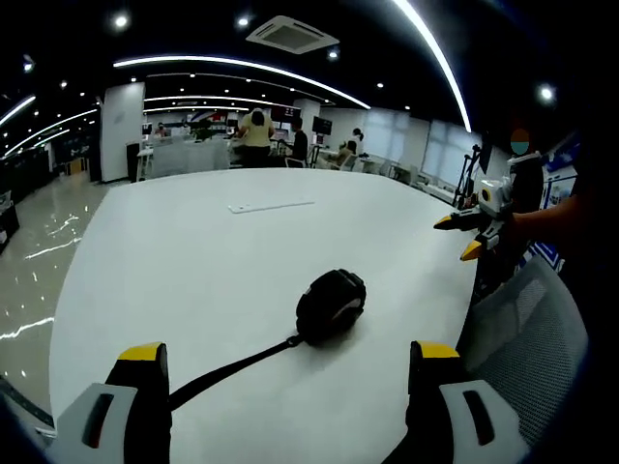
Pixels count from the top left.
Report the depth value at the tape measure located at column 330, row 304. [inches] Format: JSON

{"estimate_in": 8.3}

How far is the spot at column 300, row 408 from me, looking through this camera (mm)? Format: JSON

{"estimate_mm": 159}

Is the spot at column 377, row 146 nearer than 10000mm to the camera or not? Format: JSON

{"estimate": true}

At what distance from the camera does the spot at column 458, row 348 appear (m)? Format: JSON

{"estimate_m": 0.220}

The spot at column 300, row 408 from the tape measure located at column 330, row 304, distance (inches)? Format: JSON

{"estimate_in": 4.7}

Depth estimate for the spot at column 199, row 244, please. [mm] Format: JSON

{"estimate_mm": 376}

